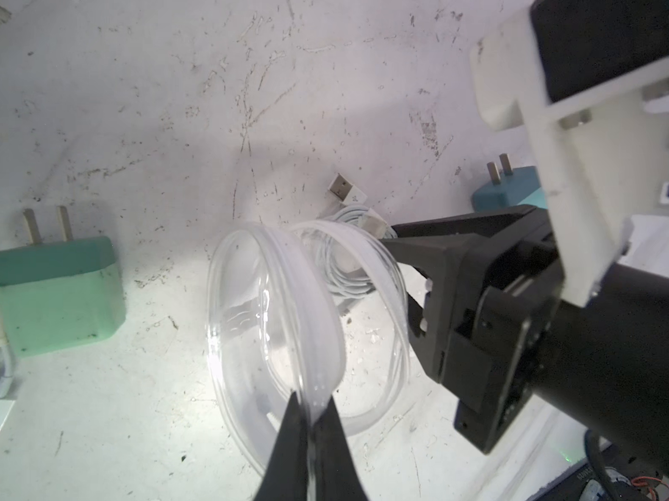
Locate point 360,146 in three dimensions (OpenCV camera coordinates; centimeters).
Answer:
(1.6, -6.5, 19.1)

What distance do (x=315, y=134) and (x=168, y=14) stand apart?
0.097 m

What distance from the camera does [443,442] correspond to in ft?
0.794

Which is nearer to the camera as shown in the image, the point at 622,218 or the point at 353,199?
the point at 622,218

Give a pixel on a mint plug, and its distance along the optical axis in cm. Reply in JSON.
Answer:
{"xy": [54, 295], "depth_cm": 11.8}

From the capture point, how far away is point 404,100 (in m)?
0.200

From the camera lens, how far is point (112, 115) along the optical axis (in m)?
0.140

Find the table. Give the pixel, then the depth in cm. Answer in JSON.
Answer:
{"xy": [135, 107], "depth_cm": 14.4}

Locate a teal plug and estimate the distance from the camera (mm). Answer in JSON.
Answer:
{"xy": [503, 194], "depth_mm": 208}

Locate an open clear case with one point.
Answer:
(275, 312)

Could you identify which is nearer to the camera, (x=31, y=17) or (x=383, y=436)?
(x=31, y=17)

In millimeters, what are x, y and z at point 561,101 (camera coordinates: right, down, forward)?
(65, -41, 88)

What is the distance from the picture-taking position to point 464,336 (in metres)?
0.108

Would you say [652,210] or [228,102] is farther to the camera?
[228,102]

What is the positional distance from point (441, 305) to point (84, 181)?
0.599ft

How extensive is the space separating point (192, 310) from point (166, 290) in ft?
0.061

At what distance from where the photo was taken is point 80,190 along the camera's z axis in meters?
0.139

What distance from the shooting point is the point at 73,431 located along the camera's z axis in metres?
0.148

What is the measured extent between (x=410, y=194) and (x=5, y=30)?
0.233 metres

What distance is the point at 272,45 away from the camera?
165mm

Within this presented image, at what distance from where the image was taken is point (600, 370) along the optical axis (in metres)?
0.097
